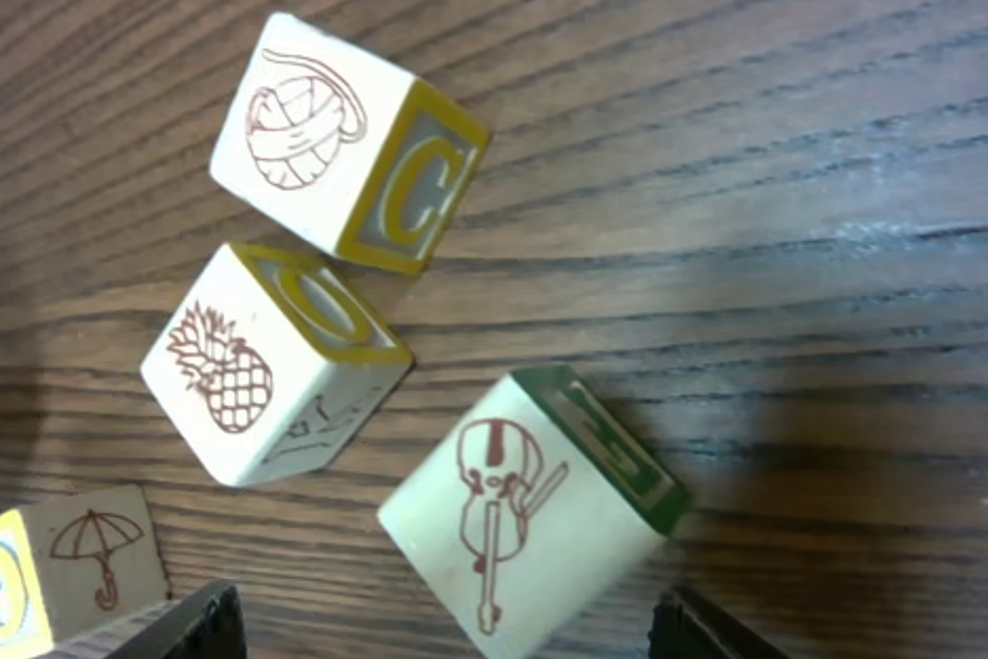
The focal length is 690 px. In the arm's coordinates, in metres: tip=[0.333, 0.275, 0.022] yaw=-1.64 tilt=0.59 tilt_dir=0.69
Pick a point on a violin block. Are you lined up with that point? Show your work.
Violin block: at (541, 501)
Where the gripper would land: (445, 617)
Gap right in the picture ≈ 0.014 m
Gap up in the picture ≈ 0.018 m
Picture right, in the arm's axes = (cos(yaw), sin(yaw)) = (cos(-1.64), sin(-1.64)) = (-0.069, -0.998)
Picture up, in the arm's axes = (-sin(yaw), cos(yaw)) = (0.998, -0.069)
Move = gap right * picture right + gap up * picture up = 0.014 * (-0.069, -0.998) + 0.018 * (0.998, -0.069) = (0.017, -0.015) m
New position = tip + move = (0.333, 0.275) + (0.017, -0.015) = (0.350, 0.260) m
Distance to move = sqrt(0.017^2 + (-0.015)^2) = 0.023 m
Lined up (within 0.02 m)? 0.023 >= 0.02, so no
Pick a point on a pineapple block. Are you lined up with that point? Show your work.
Pineapple block: at (273, 368)
Where the gripper would land: (445, 617)
Gap right in the picture ≈ -0.030 m
Gap up in the picture ≈ 0.035 m
Picture right, in the arm's axes = (cos(yaw), sin(yaw)) = (cos(-1.64), sin(-1.64)) = (-0.069, -0.998)
Picture up, in the arm's axes = (-sin(yaw), cos(yaw)) = (0.998, -0.069)
Move = gap right * picture right + gap up * picture up = -0.030 * (-0.069, -0.998) + 0.035 * (0.998, -0.069) = (0.037, 0.028) m
New position = tip + move = (0.333, 0.275) + (0.037, 0.028) = (0.370, 0.303) m
Distance to move = sqrt(0.037^2 + 0.028^2) = 0.046 m
Lined up (within 0.02 m)? 0.046 >= 0.02, so no
